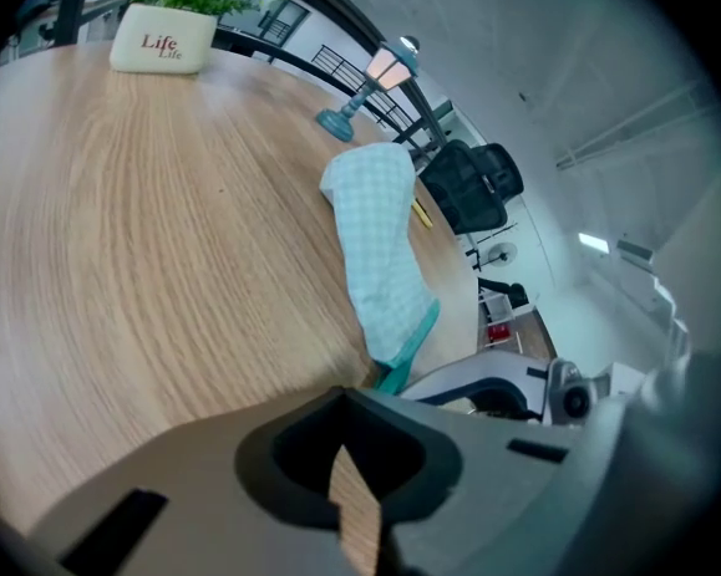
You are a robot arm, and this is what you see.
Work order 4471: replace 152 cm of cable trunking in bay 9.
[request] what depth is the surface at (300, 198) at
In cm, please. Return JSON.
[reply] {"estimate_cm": 14.6}
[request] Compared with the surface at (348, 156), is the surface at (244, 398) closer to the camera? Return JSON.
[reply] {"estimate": true}
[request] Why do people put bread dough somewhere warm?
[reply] To help it rise.
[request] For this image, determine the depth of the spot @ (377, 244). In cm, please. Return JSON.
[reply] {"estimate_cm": 14.4}
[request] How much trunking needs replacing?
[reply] The work order calls for 152 cm of cable trunking.
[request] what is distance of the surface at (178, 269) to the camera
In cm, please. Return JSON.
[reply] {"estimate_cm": 6.7}
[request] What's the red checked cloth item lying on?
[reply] It's pale blue, not red, and lies on a table.
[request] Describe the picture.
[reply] A wide-angle view past a gripper shows a wood-grain table with a pale blue checked fabric item, a small lantern-style lamp and a white planter, with an office chair and a fan in the background.
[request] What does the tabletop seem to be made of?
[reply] Wood, or a wood-look laminate.
